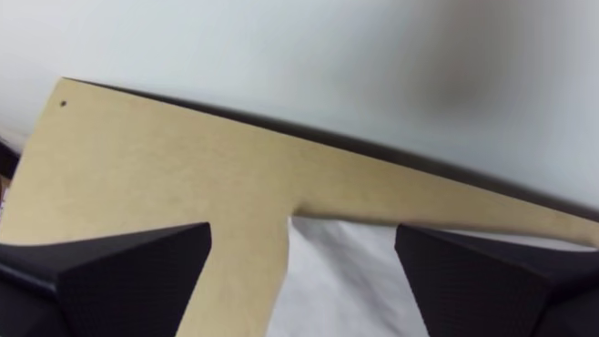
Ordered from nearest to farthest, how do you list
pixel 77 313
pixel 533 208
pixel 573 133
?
pixel 77 313 → pixel 573 133 → pixel 533 208

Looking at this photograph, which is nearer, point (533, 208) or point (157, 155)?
point (157, 155)

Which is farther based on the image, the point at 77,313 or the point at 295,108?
the point at 295,108

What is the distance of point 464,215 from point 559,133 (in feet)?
0.392

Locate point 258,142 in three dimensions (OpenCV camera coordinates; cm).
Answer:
(-3.4, -2.1, 25.8)

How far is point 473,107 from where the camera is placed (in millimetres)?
198

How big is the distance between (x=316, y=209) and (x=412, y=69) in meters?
0.129

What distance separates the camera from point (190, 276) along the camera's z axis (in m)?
0.090

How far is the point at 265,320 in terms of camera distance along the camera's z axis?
0.213 m

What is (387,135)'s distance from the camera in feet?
0.844

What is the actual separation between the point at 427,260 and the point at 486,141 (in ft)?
0.649

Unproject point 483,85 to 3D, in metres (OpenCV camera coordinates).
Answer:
(0.120, -0.053, 0.174)

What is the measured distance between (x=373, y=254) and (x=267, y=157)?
0.117 metres

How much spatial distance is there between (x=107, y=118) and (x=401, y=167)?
0.877 ft

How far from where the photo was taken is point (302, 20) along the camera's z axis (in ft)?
0.519

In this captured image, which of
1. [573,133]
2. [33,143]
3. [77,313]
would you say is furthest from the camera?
[33,143]

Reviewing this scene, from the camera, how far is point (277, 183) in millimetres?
249

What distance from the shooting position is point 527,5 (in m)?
0.109

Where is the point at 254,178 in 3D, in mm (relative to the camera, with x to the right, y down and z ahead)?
(-36, 8, 248)

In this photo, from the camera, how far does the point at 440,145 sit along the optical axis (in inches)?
10.10

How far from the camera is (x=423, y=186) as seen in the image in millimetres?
271

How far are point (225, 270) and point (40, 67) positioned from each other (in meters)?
0.281

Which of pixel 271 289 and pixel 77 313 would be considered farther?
pixel 271 289
